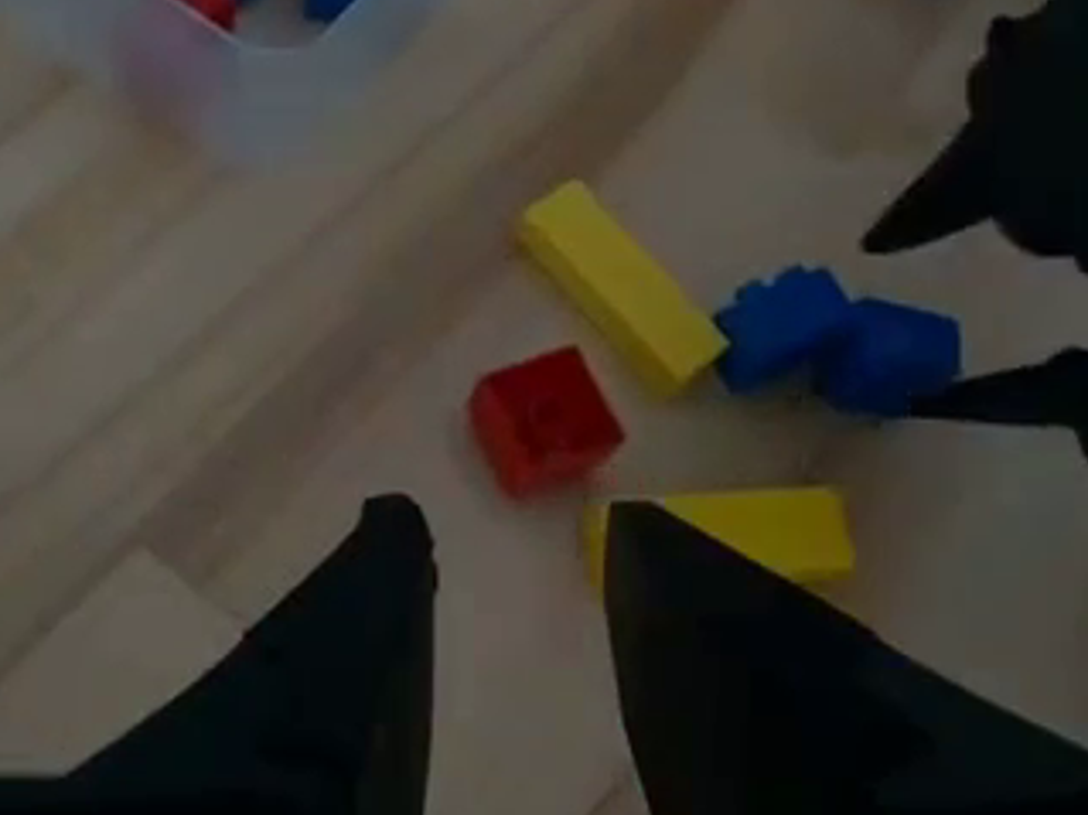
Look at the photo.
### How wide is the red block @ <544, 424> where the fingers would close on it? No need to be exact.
approx. 4 centimetres

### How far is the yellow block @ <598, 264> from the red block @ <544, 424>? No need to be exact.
approx. 6 centimetres

